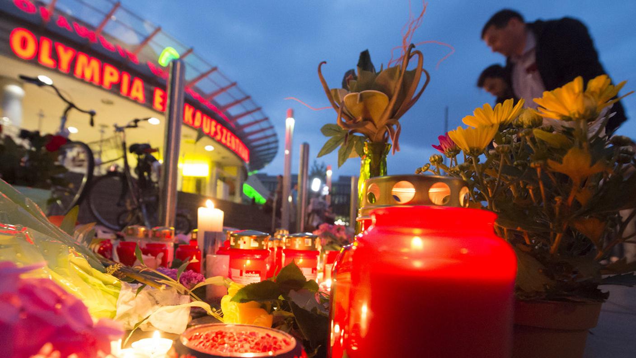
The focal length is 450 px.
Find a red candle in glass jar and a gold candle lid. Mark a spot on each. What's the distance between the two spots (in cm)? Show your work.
Red candle in glass jar: at (425, 287), depth ≈ 26.4 cm
Gold candle lid: at (413, 192), depth ≈ 29.1 cm
Difference across the image ≈ 5.5 cm
Depth difference = 29.1 - 26.4 = 2.7 cm
Distance = sqrt(difference across the image^2 + depth difference^2) = sqrt(5.5^2 + 2.7^2) = 6.1 cm
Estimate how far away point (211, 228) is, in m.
0.630
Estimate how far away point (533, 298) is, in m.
0.344
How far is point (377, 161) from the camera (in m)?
0.557
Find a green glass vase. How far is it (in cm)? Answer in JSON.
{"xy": [371, 167], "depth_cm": 55.5}
